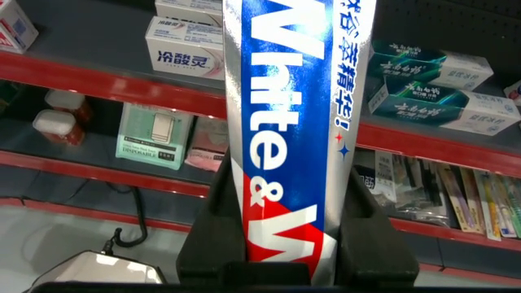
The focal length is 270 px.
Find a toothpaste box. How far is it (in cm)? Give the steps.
Pixel: (185, 43)
Edges: (182, 73), (189, 22)
Size in the image = √((189 - 182)² + (73 - 22)²) = 51 px
True size ≈ 6.7 cm
Distance from the camera = focal length · true size / size in the image = 270 · 6.7 / 51 = 35.5 cm
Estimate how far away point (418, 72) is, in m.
0.435
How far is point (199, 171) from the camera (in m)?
0.761
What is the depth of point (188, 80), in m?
0.375
